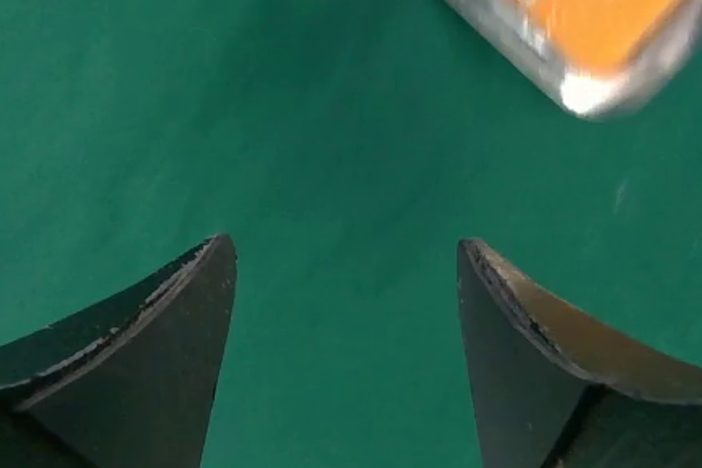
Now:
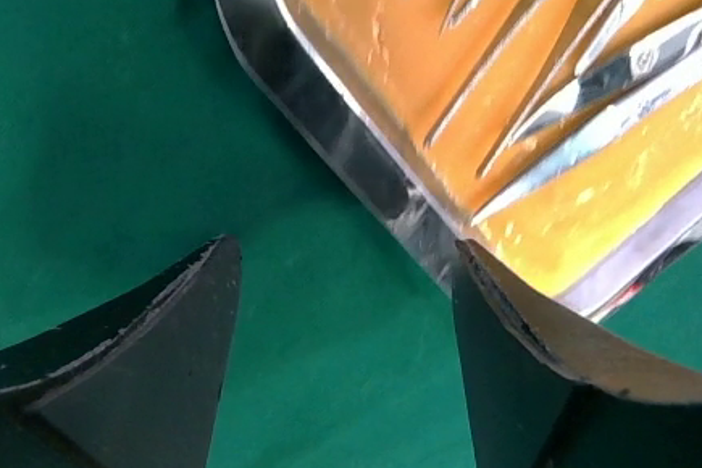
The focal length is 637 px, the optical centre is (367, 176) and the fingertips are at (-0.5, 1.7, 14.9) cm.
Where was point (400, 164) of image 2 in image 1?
out of view
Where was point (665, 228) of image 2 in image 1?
[689, 6]
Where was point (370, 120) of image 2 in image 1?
out of view
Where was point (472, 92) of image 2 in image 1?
out of view
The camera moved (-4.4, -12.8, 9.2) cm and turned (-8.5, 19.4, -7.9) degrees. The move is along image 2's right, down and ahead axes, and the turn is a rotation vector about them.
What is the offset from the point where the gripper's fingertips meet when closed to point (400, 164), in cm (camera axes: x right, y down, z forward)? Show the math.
Same point in image 1: out of view, so can't triangulate
Depth ≈ 16.4 cm
Right of the camera = (x − centre x) × depth ÷ focal length = (400 − 367) × 16.4 ÷ 637 = 0.8 cm
Down from the camera = (y − centre y) × depth ÷ focal length = (164 − 176) × 16.4 ÷ 637 = -0.3 cm
Offset = (right, down, depth) − fingertips = (0.8, -0.3, 16.4) − (-0.5, 1.7, 14.9) = (1.3, -2.0, 1.5) cm
Between the fingers? no
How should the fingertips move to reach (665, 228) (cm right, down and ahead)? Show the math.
Same point in image 1: (689, 6)
Lens distortion: small
Without the rotation = (689, 6) rotated by (8.5, -19.4, 7.9) degrees = (483, -46)
Shift in y = -46 − 228 = -274 px
Pixels from centre = -46 − 176 = -222 px
Depth = (focal length × move down − pixels from centre × move ahead) ÷ shift = (637 × (-12.8) − (-222) × 9.2) ÷ (-274) = (-8153.6 − (-2042.4)) ÷ (-274) = -6111.2 ÷ (-274) = 22.3 cm
Right of the camera = (x − centre x) × depth ÷ focal length = (665 − 367) × 22.3 ÷ 637 = 10.4 cm
Down from the camera = (y − centre y) × depth ÷ focal length = (228 − 176) × 22.3 ÷ 637 = 1.8 cm
Offset = (right, down, depth) − fingertips = (10.4, 1.8, 22.3) − (-0.5, 1.7, 14.9) = (10.9, 0.1, 7.4) cm
Between the fingers? no
